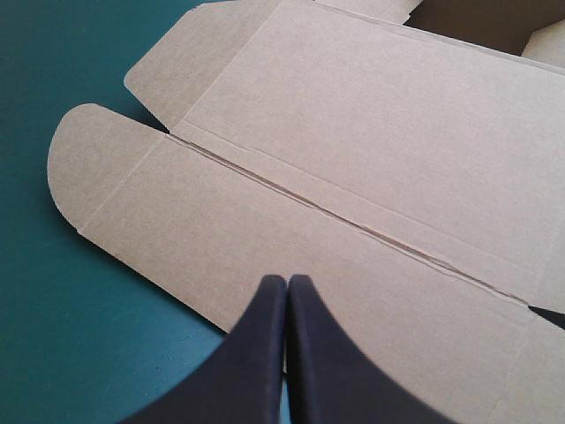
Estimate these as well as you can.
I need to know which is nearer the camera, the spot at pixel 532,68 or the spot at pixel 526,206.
The spot at pixel 526,206
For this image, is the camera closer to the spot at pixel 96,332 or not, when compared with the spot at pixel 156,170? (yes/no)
Yes
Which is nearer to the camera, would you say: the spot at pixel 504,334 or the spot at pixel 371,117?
The spot at pixel 504,334
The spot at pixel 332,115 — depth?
13.1 in
